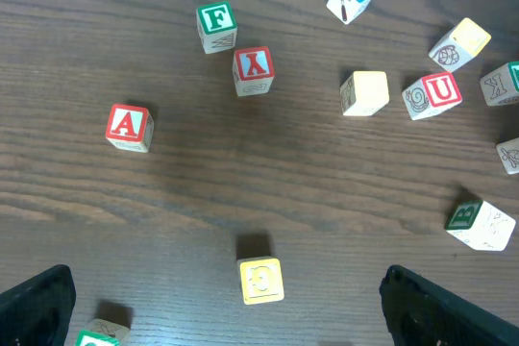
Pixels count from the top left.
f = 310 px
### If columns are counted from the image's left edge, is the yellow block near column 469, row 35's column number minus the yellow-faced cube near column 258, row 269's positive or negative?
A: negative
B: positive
B

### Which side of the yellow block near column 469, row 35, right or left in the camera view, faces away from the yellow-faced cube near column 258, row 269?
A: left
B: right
B

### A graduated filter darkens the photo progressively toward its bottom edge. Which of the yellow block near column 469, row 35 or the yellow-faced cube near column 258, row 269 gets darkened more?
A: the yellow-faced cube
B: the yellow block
A

